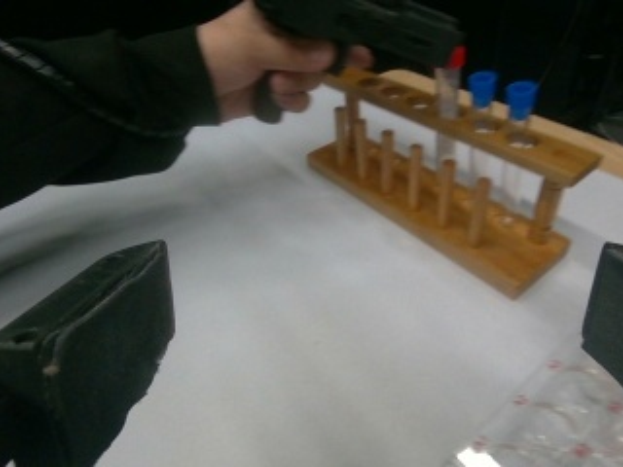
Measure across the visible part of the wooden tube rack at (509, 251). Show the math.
Real span ≈ 19.6 cm
Edge pixels: (331, 143), (552, 224)
Span in pixels = √((552 − 331)² + (224 − 143)²) = 235 px
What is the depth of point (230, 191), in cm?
41.0
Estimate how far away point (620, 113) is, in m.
1.709
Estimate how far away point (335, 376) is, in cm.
25.3
